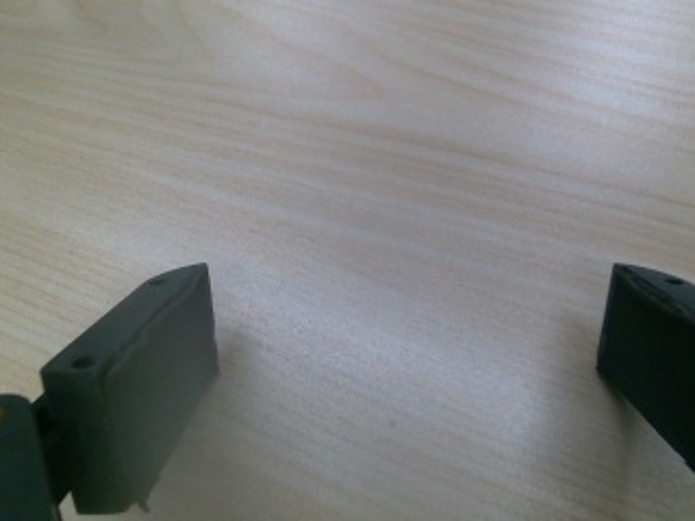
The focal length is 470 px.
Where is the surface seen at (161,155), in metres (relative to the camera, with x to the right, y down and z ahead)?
(-0.056, -0.032, 0.146)

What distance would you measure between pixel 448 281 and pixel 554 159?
5.4 centimetres

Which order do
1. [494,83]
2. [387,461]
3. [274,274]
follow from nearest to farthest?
[387,461], [274,274], [494,83]

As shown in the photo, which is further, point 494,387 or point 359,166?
point 359,166

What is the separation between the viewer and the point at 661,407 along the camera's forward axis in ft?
0.250

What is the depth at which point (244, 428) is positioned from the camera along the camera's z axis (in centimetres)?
10.5

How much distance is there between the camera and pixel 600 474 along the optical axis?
0.097 meters

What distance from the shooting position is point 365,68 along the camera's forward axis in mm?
162

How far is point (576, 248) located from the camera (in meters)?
0.124

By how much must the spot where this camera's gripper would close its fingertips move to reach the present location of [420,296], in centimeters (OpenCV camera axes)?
(0.5, 0.3, 0.7)

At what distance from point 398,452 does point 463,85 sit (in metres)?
0.117

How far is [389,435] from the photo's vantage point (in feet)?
0.337

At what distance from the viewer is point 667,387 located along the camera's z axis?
2.92 inches

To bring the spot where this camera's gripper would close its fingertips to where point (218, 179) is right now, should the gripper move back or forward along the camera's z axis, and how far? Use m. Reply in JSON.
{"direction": "forward", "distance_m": 0.029}

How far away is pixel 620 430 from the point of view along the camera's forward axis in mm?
101

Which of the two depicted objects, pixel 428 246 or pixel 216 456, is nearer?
pixel 216 456

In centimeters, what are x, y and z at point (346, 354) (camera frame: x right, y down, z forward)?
(0.0, 2.2, 11.2)

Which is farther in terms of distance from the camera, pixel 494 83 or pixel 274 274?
pixel 494 83

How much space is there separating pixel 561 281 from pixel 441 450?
5.4 cm

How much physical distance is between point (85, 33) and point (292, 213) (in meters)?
0.117

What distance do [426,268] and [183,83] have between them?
0.106m

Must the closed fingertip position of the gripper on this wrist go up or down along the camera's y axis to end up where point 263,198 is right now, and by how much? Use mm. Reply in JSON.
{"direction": "up", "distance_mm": 24}

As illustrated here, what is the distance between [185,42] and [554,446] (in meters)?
0.173

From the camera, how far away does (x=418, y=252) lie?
126 mm

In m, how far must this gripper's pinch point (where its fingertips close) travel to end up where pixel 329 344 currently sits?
0.022

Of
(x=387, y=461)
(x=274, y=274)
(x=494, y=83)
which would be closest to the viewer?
(x=387, y=461)

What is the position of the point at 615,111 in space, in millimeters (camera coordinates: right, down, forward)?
(86, -48, 147)
